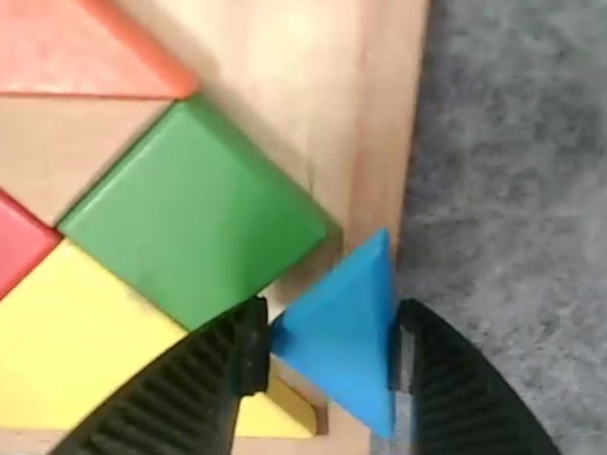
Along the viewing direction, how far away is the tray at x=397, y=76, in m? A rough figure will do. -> About 0.10 meters from the camera.
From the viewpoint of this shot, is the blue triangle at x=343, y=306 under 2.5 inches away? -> no
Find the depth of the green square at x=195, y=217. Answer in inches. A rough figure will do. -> Estimated at 4 inches.
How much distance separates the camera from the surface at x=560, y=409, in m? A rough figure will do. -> Maybe 0.14 meters.
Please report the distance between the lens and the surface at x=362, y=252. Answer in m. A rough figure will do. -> Maybe 0.11 meters.
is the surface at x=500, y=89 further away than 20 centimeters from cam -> no
